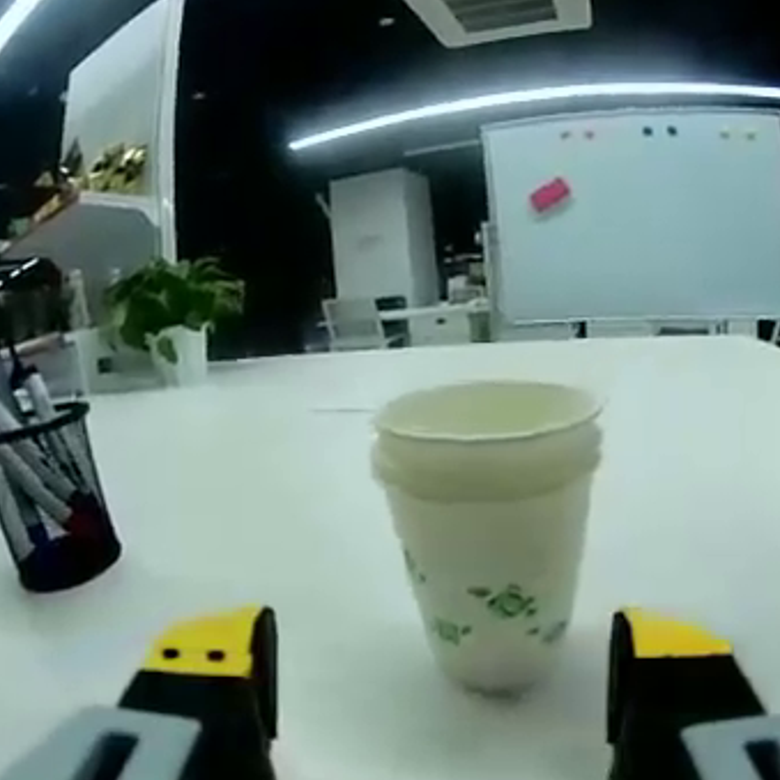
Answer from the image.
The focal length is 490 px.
<question>From the camera's view, would pushing the potted plant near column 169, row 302 on its right side make it slide toward the white paper cup?</question>
<answer>No</answer>
<question>An arrow drawn on the photo from the potted plant to the white paper cup points which way horizontally, left or right?</question>
<answer>Right</answer>
